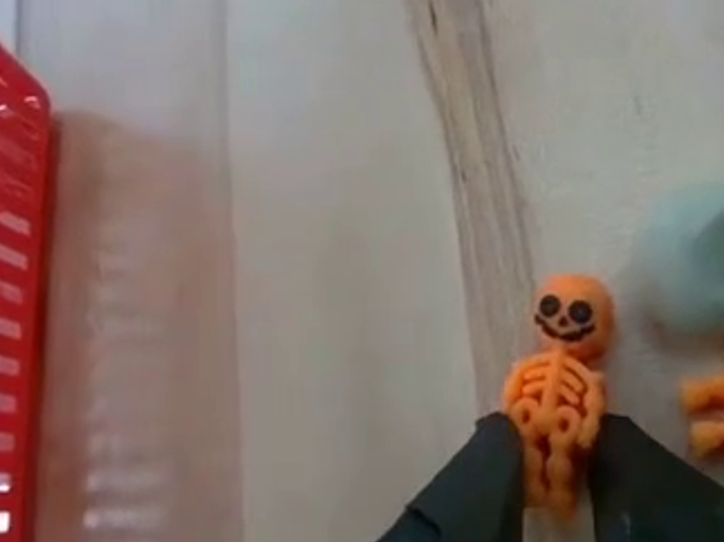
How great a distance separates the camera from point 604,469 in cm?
8.8

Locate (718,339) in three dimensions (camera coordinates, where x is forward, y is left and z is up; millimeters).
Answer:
(99, -52, -10)

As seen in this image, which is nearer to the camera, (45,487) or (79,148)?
(45,487)

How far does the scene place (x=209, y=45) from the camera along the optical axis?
0.522ft

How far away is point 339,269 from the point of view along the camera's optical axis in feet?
0.430

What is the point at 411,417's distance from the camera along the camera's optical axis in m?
0.118

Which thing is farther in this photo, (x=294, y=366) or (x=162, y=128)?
(x=162, y=128)

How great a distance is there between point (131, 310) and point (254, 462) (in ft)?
0.135

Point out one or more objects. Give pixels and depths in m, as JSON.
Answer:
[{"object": "orange skeleton", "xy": [554, 390], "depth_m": 0.099}]

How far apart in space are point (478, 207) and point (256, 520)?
6.5cm

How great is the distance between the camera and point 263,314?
135 millimetres

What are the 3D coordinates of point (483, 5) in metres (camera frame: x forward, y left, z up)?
(0.134, -0.022, 0.048)

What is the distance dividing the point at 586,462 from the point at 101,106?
0.126m

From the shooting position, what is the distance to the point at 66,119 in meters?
0.170

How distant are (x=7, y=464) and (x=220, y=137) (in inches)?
2.81

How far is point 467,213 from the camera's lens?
0.123 m

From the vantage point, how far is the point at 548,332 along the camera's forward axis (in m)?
0.106

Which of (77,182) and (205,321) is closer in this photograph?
(205,321)
